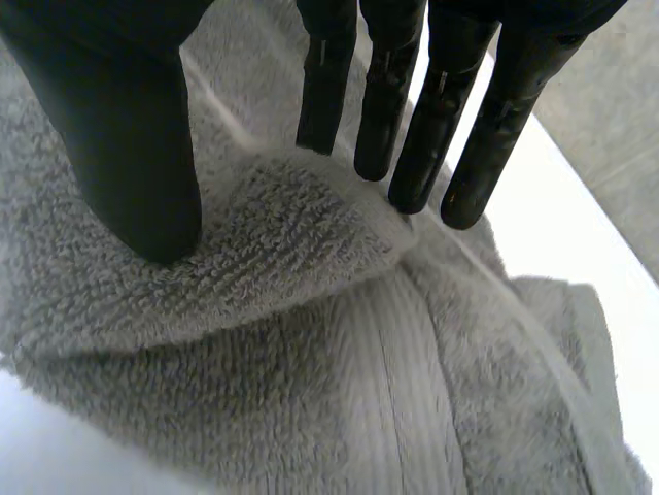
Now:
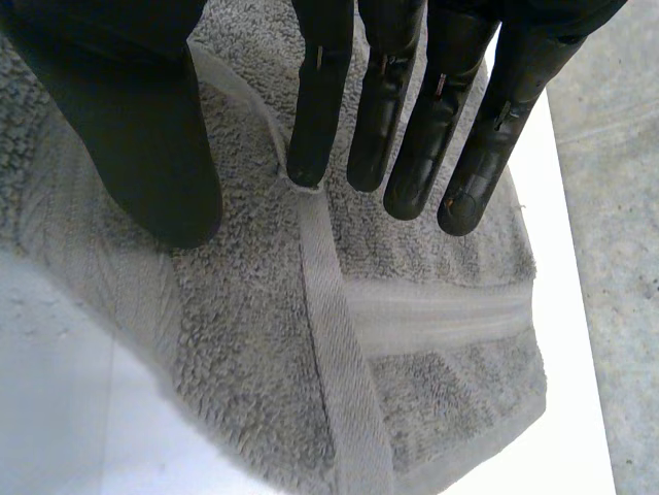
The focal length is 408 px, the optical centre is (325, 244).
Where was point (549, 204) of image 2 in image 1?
[610, 252]
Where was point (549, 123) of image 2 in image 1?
[573, 173]
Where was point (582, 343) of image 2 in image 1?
out of view
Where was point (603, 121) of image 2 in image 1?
[627, 155]
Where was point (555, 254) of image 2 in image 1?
[641, 301]
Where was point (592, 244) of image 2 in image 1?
out of view
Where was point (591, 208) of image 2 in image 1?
[657, 241]
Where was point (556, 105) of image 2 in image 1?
[572, 155]
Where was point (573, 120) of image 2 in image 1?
[595, 163]
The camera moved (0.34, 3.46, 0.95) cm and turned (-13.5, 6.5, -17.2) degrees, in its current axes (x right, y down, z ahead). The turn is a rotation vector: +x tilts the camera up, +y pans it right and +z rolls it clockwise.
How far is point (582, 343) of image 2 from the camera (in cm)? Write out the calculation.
Same point in image 1: out of view, so can't triangulate
Depth by eye ≈ 47.7 cm
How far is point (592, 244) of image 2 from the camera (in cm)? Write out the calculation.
Same point in image 1: out of view, so can't triangulate
Depth by eye ≈ 50.6 cm
